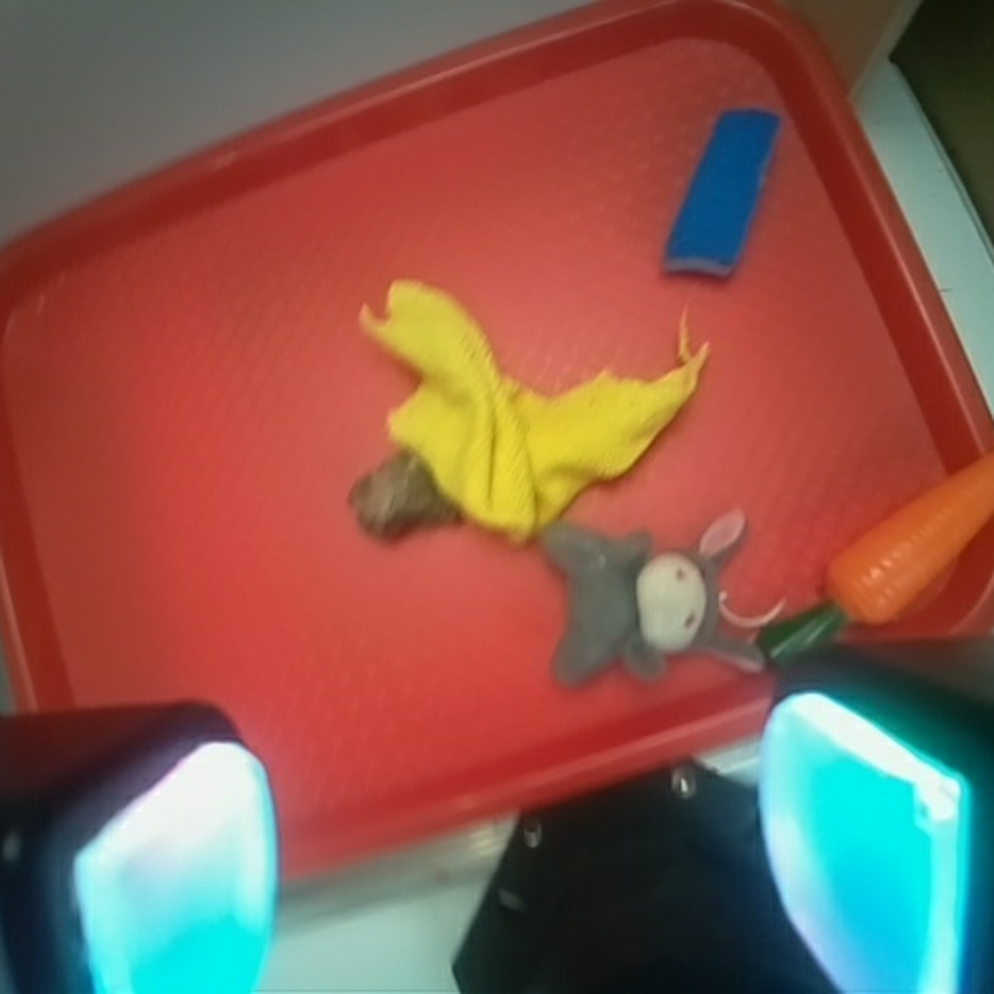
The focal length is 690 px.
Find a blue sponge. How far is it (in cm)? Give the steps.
Location: (715, 216)
Edges: (695, 269), (755, 110)
Size in the image = √((755 − 695)² + (269 − 110)²) = 170 px
Real size ≈ 7.0 cm
Distance = focal length × real size / size in the image = 690 × 7.0 / 170 = 28.4 cm
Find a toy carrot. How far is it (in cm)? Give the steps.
Location: (903, 553)
Edges: (885, 521), (930, 580)
Size in the image = √((930 − 885)² + (580 − 521)²) = 74 px
Real size ≈ 2.7 cm
Distance = focal length × real size / size in the image = 690 × 2.7 / 74 = 25.2 cm
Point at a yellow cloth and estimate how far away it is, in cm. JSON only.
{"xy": [512, 454], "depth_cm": 25.0}
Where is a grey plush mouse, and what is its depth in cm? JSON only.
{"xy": [642, 605], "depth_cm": 24.0}
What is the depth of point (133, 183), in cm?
30.4
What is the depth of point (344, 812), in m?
0.28
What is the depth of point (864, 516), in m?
0.27
